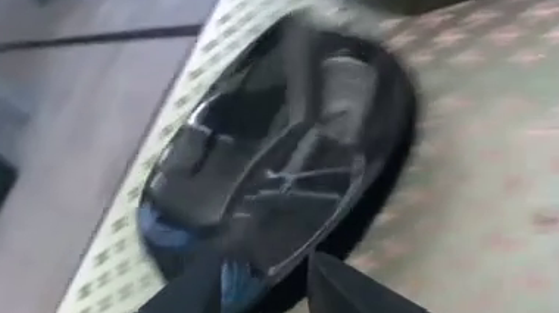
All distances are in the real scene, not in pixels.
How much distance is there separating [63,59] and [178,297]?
3.076 meters

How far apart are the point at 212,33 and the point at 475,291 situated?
6.66 inches

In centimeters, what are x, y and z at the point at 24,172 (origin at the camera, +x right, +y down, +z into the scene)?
(-136.4, 8.2, 240.5)

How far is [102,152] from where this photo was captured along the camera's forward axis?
210.1cm

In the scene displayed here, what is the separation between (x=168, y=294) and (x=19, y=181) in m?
2.674

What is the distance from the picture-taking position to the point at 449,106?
0.151 metres

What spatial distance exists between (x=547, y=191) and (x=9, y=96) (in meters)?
3.148

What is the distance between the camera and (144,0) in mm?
2596

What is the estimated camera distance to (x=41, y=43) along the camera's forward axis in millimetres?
3157

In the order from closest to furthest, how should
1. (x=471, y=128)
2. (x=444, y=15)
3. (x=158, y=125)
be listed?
(x=471, y=128) → (x=444, y=15) → (x=158, y=125)

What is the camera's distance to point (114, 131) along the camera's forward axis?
213.5 centimetres

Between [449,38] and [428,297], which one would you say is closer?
[428,297]

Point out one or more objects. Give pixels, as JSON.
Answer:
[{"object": "round glossy black plate", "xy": [278, 166]}]

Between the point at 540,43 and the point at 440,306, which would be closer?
the point at 440,306

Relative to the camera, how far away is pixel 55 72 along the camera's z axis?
279.1 cm

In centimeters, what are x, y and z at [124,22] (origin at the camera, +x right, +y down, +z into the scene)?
(-85.8, -73.7, 260.2)

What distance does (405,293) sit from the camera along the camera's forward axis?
12.9 cm

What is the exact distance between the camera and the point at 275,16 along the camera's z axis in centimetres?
21.7
